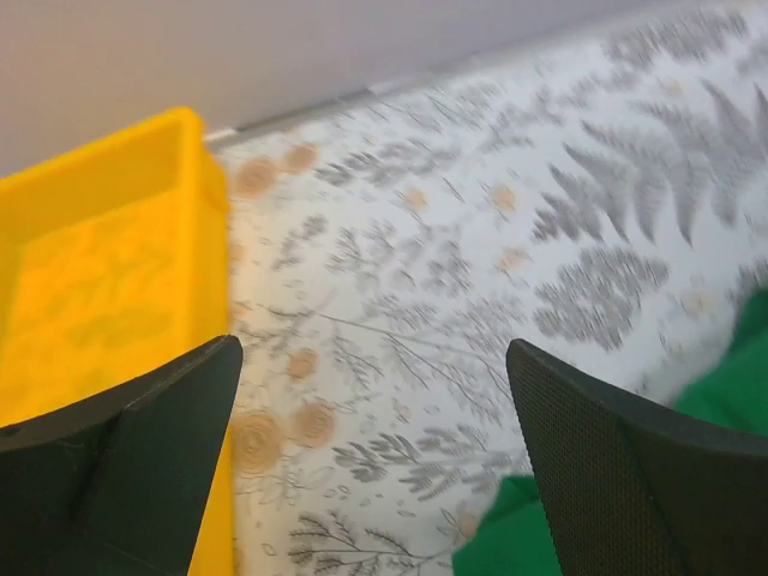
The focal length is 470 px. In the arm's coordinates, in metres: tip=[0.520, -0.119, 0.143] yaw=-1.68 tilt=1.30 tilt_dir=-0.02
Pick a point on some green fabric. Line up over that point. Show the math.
Green fabric: pixel (510, 545)
Going straight down, the gripper lands at: (439, 413)
Gap right in the picture ≈ 0.034 m
Gap up in the picture ≈ -0.063 m
Picture right, in the arm's axes = (cos(yaw), sin(yaw)) = (cos(-1.68), sin(-1.68)) = (-0.109, -0.994)
Picture up, in the arm's axes = (-sin(yaw), cos(yaw)) = (0.994, -0.109)
Move = gap right × picture right + gap up × picture up = 0.034 × (-0.109, -0.994) + (-0.063) × (0.994, -0.109) = (-0.066, -0.027) m
Target = tip + move = (0.520, -0.119) + (-0.066, -0.027) = (0.454, -0.146) m
Length of the move = √((-0.066)² + (-0.027)²) = 0.071 m
Already lined up (within 0.02 m)? 0.071 ≥ 0.02, so no
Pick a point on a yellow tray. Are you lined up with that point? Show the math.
Yellow tray: pixel (115, 273)
Going straight down, the gripper lands at: (439, 413)
Gap right in the picture ≈ -0.258 m
Gap up in the picture ≈ 0.120 m
Picture right, in the arm's axes = (cos(yaw), sin(yaw)) = (cos(-1.68), sin(-1.68)) = (-0.109, -0.994)
Picture up, in the arm's axes = (-sin(yaw), cos(yaw)) = (0.994, -0.109)
Move = gap right × picture right + gap up × picture up = -0.258 × (-0.109, -0.994) + 0.120 × (0.994, -0.109) = (0.147, 0.243) m
Target = tip + move = (0.520, -0.119) + (0.147, 0.243) = (0.667, 0.124) m
Length of the move = √(0.147² + 0.243²) = 0.284 m
Lined up (within 0.02 m)? 0.284 ≥ 0.02, so no
